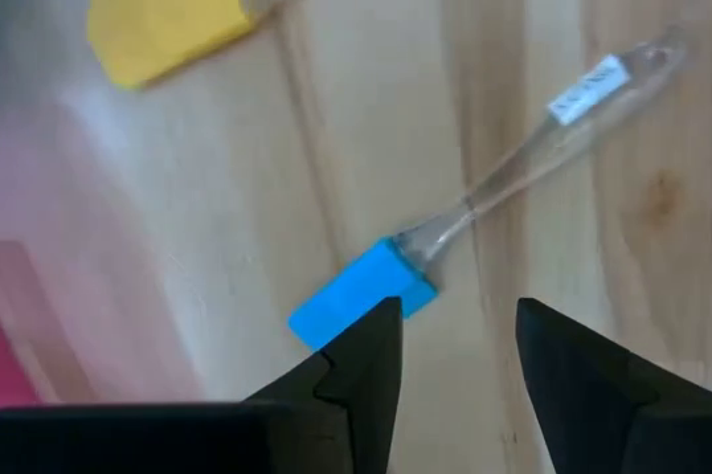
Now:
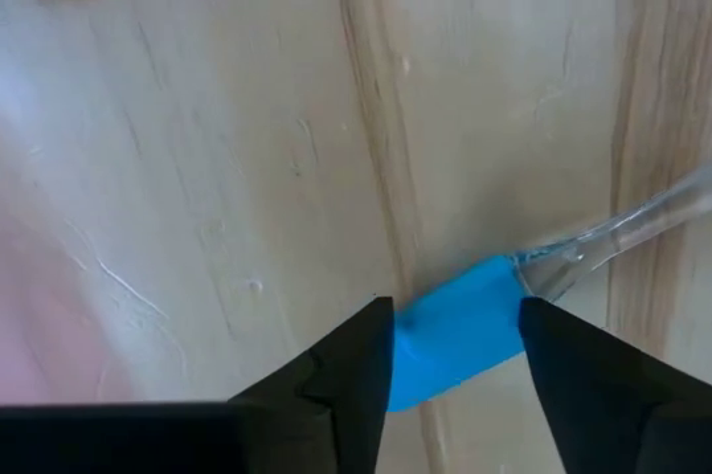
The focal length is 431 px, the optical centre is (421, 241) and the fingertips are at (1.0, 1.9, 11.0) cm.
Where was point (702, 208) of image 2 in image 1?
[529, 178]
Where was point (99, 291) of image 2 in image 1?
[165, 268]
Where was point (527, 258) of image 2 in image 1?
[406, 235]
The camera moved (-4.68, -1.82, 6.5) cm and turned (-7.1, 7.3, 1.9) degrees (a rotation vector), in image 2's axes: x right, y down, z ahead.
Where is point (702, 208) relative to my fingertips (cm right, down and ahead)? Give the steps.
In image 1: (529, 178)
Lens distortion: small
Without the rotation = (529, 178) rotated by (7.1, -7.3, -1.9) degrees = (471, 122)
Disparity in x = 471 - 702 = -231 px
Pixels from centre = 471 - 421 = 50 px
Depth = (focal length * move right - pixels from centre * move ahead) / disparity = (431 * (-4.68) - 50 * 6.5) / (-231) = (-2017.08 - 325) / (-231) = -2342.08 / (-231) = 10.1 cm
Right of the camera = (x - centre x) * depth / focal length = (702 - 421) * 10.1 / 431 = 6.6 cm
Down from the camera = (y - centre y) * depth / focal length = (208 - 241) * 10.1 / 431 = -0.8 cm
Offset = (right, down, depth) - fingertips = (6.6, -0.8, 10.1) - (1.0, 1.9, 11.0) = (5.6, -2.7, -0.9) cm
Between the fingers? no
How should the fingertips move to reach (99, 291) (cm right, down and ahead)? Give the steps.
In image 1: (165, 268)
Lens distortion: small
Without the rotation = (165, 268) rotated by (7.1, -7.3, -1.9) degrees = (85, 225)
Disparity in y = 225 - 291 = -66 px
Pixels from centre = 225 - 241 = -16 px
Depth = (focal length * move down - pixels from centre * move ahead) / disparity = (431 * (-1.82) - (-16) * 6.5) / (-66) = (-784.42 - (-104)) / (-66) = -680.42 / (-66) = 10.3 cm
Right of the camera = (x - centre x) * depth / focal length = (99 - 421) * 10.3 / 431 = -7.7 cm
Down from the camera = (y - centre y) * depth / focal length = (291 - 241) * 10.3 / 431 = 1.2 cm
Offset = (right, down, depth) - fingertips = (-7.7, 1.2, 10.3) - (1.0, 1.9, 11.0) = (-8.7, -0.7, -0.7) cm
Between the fingers? no
